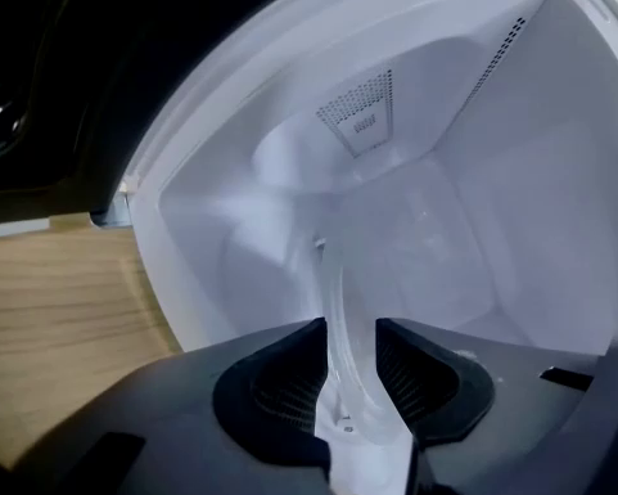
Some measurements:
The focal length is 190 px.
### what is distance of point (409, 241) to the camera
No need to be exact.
Looks like 26 cm.

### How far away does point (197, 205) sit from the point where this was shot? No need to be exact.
It's roughly 9 cm from the lens.

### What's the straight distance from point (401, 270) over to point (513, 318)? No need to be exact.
Around 18 cm.

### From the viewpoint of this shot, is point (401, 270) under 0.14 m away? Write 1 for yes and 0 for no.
0

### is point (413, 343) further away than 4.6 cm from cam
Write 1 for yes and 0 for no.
1

